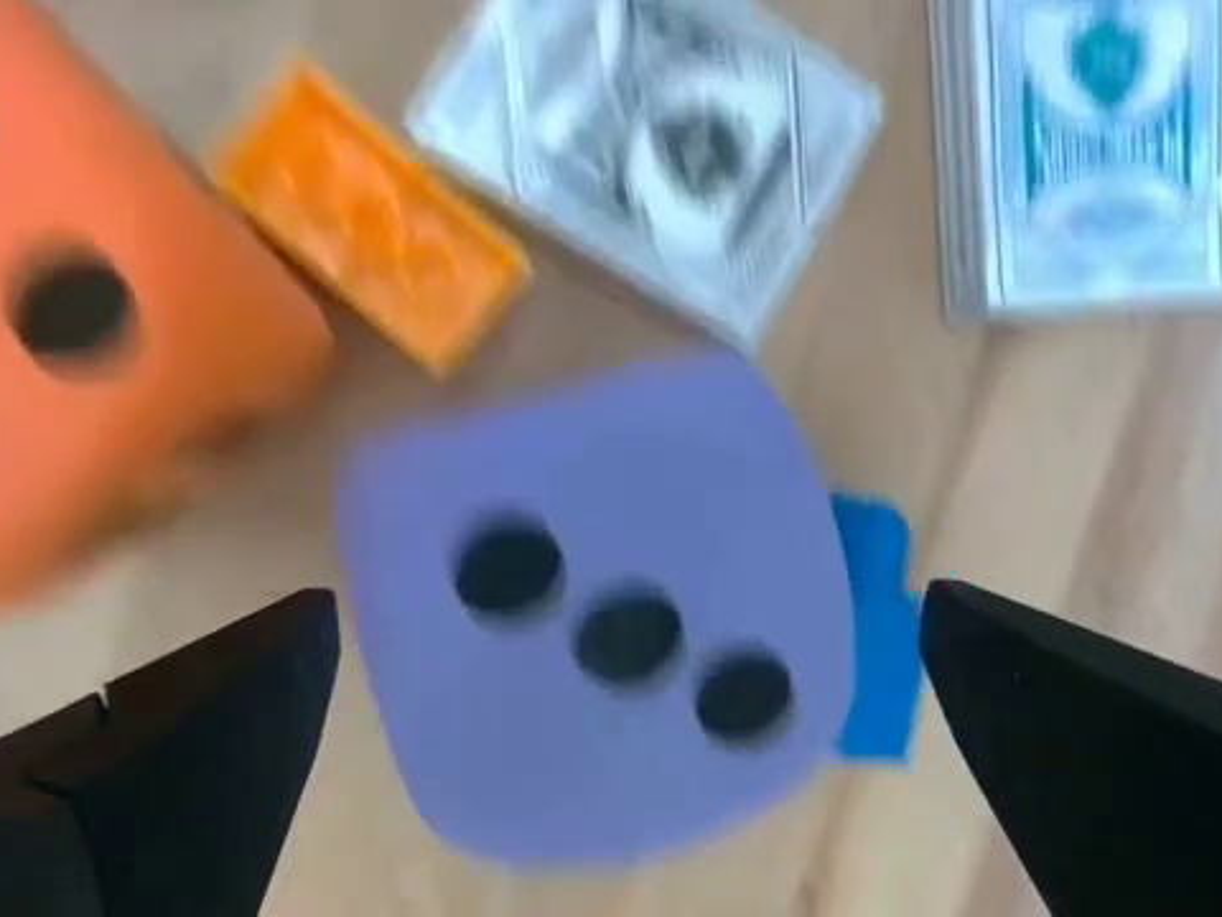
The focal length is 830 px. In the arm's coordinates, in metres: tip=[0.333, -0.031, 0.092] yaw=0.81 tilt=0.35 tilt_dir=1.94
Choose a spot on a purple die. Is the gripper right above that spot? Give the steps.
Purple die: at (607, 612)
Where the gripper would land: (599, 588)
Error right in the picture: about 0.001 m
Error up in the picture: about -0.003 m
Picture right, in the arm's axes = (cos(yaw), sin(yaw)) = (cos(0.81), sin(0.81)) = (0.689, 0.724)
Picture up, in the arm's axes = (-sin(yaw), cos(yaw)) = (-0.724, 0.689)
Move = error right * picture right + error up * picture up = 0.001 * (0.689, 0.724) + (-0.003) * (-0.724, 0.689) = (0.003, -0.001) m
Target = tip + move = (0.333, -0.031) + (0.003, -0.001) = (0.336, -0.032) m
Distance to move = sqrt(0.003^2 + (-0.001)^2) = 0.003 m
Lined up (within 0.02 m)? 0.003 < 0.02, so yes
